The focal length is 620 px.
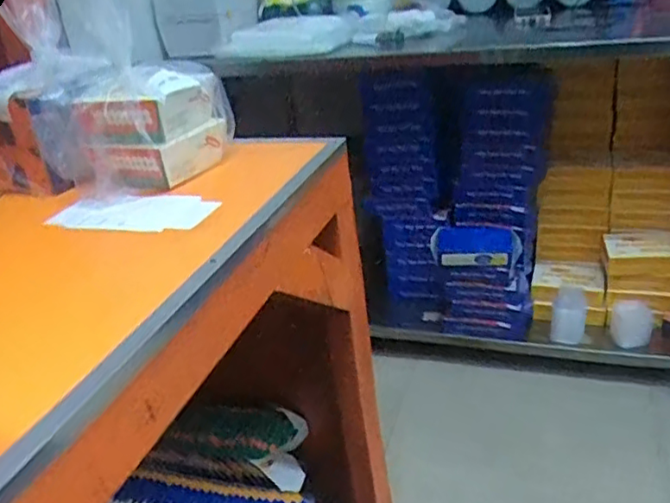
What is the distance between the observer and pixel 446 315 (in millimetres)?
1687

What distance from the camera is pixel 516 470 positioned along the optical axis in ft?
4.654

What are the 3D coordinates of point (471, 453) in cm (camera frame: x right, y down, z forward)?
(33.1, 48.7, 149.1)

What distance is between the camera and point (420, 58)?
1.228 m

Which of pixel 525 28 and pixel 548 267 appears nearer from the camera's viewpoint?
pixel 525 28

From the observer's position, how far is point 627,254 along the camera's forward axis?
1.540 metres

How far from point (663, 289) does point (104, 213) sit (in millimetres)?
1466

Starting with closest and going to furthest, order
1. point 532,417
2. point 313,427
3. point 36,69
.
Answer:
point 36,69
point 313,427
point 532,417

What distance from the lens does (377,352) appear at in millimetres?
1803

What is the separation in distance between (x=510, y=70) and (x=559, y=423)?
85.0cm

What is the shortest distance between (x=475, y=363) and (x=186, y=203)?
4.149 ft

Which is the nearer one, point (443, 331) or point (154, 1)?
point (154, 1)

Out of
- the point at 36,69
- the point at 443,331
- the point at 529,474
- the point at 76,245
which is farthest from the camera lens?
the point at 443,331

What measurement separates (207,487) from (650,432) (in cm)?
107.4

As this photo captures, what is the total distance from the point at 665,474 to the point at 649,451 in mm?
64

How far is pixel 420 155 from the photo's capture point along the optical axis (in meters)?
1.603

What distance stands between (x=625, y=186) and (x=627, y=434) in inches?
24.75

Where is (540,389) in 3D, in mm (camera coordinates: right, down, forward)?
(539, 362, 1620)

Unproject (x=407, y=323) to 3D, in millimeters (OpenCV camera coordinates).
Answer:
(209, 209, 1793)

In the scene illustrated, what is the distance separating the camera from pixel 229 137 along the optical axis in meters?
0.718

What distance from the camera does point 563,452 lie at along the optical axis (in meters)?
1.435

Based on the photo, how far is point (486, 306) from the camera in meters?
1.633

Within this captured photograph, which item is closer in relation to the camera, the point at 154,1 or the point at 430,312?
the point at 154,1
